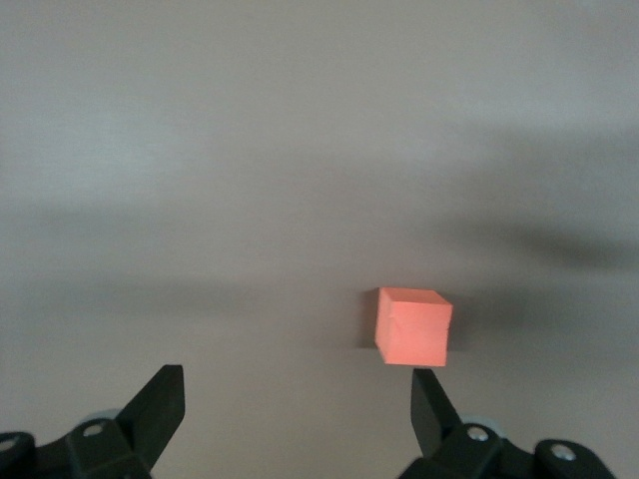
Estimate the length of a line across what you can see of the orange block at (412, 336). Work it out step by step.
Real span ≈ 7.8 cm
Endpoints: (410, 365), (416, 288)
Span in the image = √((416 − 410)² + (365 − 288)²) = 77 px
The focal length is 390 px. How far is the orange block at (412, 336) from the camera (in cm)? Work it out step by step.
Depth = focal length × real span / span in the image = 390 × 7.8 / 77 = 39.5 cm
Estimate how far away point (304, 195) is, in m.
0.41
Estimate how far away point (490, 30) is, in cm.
38.6
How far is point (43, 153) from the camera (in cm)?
39.3
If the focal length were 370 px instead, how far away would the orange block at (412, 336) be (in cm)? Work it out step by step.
Depth = focal length × real span / span in the image = 370 × 7.8 / 77 = 37.5 cm
